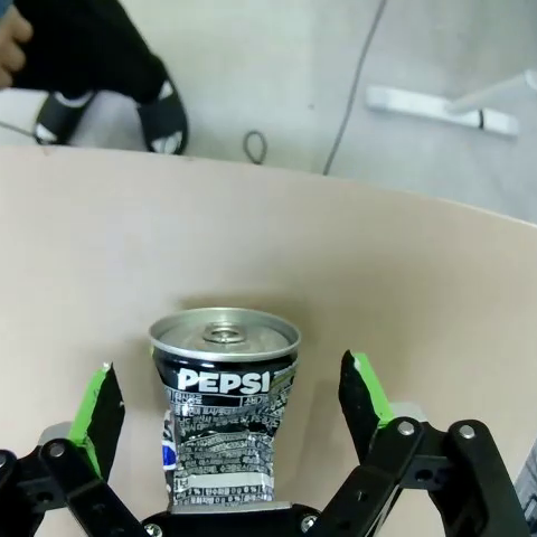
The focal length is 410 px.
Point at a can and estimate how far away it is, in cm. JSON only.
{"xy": [224, 415], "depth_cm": 12.7}
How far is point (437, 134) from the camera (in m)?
0.920
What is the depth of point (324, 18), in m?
0.888
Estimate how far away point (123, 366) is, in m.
0.173
